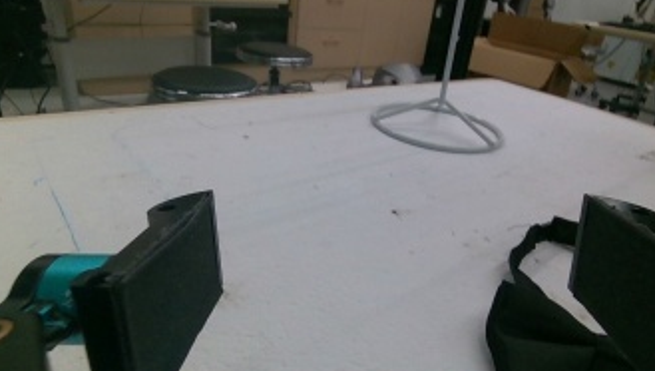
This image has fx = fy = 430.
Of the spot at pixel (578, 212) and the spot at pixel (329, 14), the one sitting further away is the spot at pixel (329, 14).
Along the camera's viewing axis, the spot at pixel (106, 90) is 192 cm out.
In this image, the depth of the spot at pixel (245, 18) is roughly 281 cm.
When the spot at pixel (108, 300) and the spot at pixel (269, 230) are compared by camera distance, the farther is the spot at pixel (269, 230).
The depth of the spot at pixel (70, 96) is 165 cm.
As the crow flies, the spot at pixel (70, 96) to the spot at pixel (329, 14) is 203 cm.
